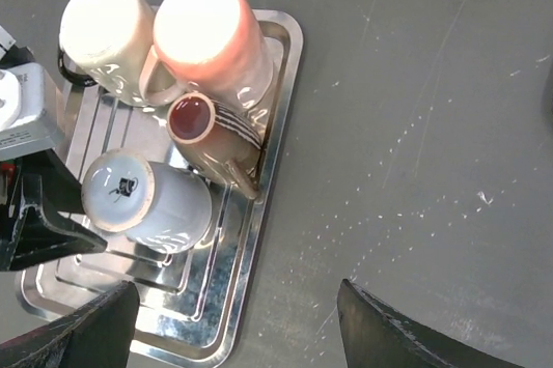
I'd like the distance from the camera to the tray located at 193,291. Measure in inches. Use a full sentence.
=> From the lens, the tray located at 193,291 is about 15.5 inches away.
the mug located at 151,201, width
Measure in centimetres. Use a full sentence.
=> To grasp the mug located at 151,201, the gripper must open about 6.7 centimetres.
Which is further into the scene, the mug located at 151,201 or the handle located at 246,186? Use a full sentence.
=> Between the mug located at 151,201 and the handle located at 246,186, the one lying at greater depth is the handle.
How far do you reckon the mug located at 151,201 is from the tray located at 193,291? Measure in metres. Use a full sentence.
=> The estimated distance from the tray located at 193,291 to the mug located at 151,201 is 0.112 metres.
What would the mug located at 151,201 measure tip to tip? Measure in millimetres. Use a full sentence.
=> Lengthwise, the mug located at 151,201 comes in at around 121 millimetres.
